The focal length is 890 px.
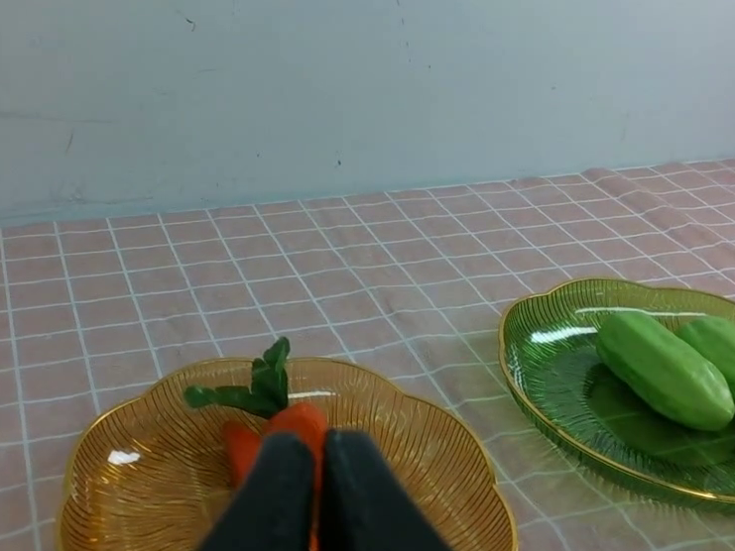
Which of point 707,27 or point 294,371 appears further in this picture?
point 707,27

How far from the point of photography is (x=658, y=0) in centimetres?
93.8

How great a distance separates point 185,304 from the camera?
2.332 ft

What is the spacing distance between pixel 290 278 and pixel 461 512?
318 mm

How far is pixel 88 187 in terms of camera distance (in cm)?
79.7

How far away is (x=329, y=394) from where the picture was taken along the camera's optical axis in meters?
0.584

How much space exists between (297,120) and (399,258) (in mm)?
162

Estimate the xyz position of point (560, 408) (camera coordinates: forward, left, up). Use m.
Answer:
(0.639, -0.134, -0.093)

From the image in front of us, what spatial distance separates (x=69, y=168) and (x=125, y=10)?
0.154 metres

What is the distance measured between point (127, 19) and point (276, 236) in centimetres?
23.7

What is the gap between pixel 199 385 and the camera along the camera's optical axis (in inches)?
22.14

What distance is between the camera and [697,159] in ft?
3.647

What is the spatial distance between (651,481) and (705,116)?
648 millimetres

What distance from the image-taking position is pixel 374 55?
83.4 cm

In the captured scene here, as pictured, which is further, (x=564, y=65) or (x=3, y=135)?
(x=564, y=65)

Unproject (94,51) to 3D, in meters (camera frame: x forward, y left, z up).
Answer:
(0.724, 0.224, 0.185)

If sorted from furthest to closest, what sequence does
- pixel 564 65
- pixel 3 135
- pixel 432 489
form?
pixel 564 65 > pixel 3 135 > pixel 432 489

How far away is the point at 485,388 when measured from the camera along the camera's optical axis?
2.187 feet

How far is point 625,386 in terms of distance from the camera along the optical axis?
673 millimetres

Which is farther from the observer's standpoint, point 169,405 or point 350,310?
point 350,310

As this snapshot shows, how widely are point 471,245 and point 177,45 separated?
33.6 centimetres

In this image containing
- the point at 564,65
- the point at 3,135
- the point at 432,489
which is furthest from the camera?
the point at 564,65

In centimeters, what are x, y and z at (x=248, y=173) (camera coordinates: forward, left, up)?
(85.7, 11.5, 9.8)
